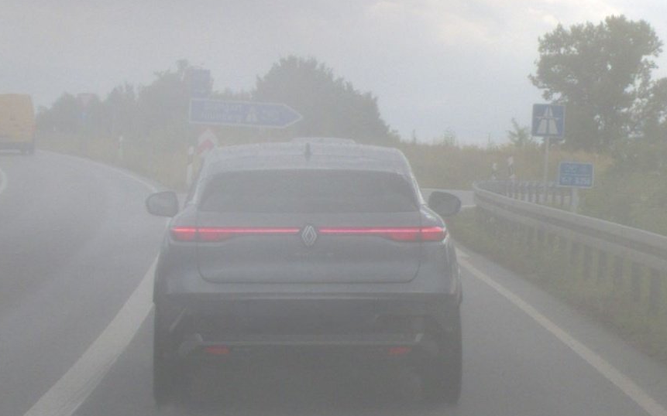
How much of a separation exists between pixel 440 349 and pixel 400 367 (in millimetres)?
234

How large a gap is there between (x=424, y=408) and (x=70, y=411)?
77.1 inches

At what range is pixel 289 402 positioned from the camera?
1393 cm

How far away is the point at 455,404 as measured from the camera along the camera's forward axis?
13.9 m

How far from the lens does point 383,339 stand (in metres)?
13.9

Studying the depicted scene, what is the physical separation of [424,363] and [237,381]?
38.8 inches

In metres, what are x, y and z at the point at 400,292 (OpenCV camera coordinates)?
(0.35, 0.44, 13.92)

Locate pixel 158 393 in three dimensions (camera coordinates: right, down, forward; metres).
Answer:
(-0.91, 0.96, 13.90)

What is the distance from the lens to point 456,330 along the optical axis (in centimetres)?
1393

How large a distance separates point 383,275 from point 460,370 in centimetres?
64

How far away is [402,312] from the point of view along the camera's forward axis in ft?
45.7

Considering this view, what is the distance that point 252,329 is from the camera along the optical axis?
13.9 metres

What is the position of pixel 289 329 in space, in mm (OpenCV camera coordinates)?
(-229, 629, 13886)

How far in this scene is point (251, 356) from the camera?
1393 centimetres

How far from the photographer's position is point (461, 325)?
1390 cm

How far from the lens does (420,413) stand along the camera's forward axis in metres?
13.9
